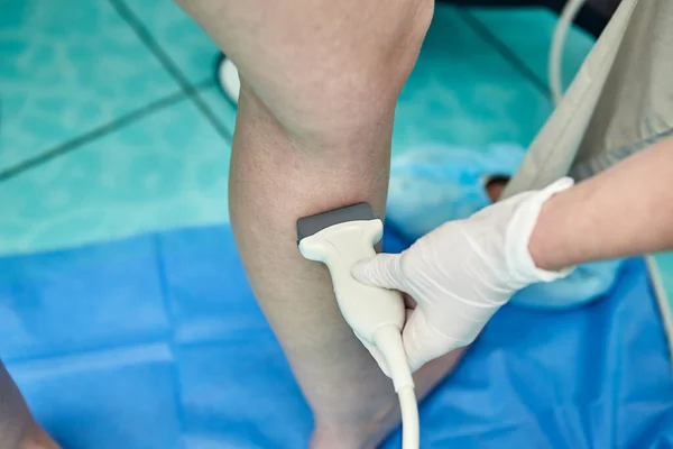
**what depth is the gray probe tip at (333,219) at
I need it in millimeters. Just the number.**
681

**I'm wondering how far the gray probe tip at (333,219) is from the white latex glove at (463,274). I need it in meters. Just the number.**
0.101

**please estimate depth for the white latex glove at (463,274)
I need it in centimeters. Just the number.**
63.8

